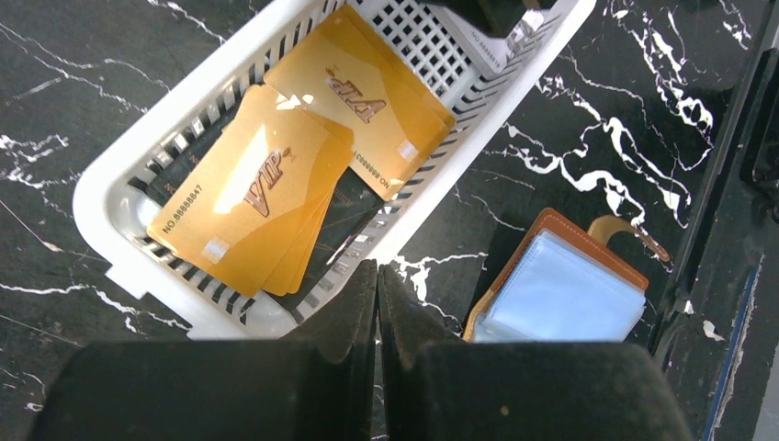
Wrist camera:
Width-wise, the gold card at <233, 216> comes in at 53mm.
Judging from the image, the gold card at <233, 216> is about 87mm long.
